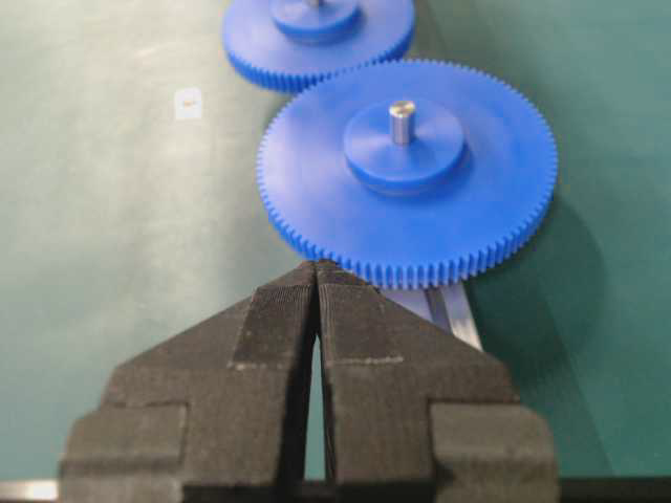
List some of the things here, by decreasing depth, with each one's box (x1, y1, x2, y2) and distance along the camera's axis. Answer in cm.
blue plastic gear: [221, 0, 414, 92], 42.3 cm
blue plastic gear: [257, 61, 558, 288], 33.6 cm
metal rail: [382, 283, 482, 351], 33.1 cm

